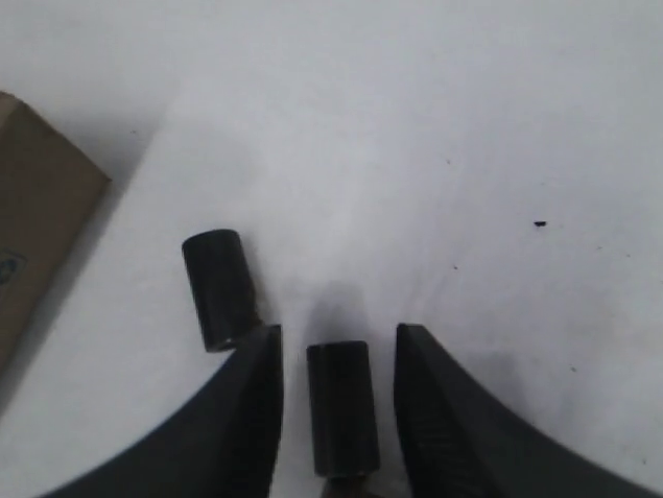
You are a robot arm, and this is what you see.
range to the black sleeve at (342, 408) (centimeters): 14.4
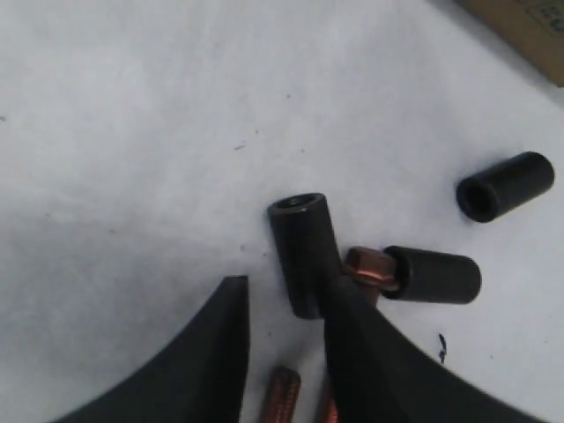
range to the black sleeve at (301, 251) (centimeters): 12.2
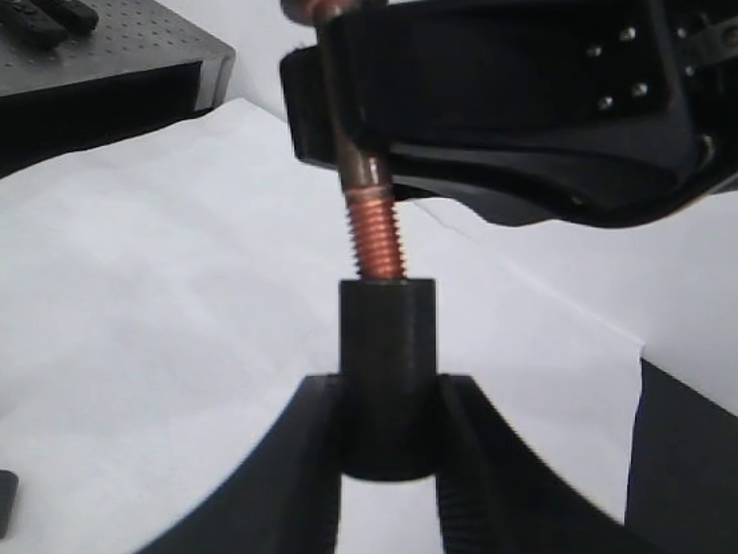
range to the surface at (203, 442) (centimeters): 45.1
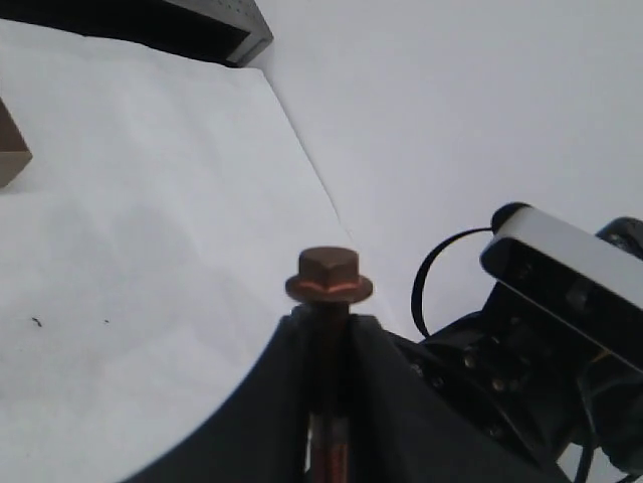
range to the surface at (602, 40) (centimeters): 66.6
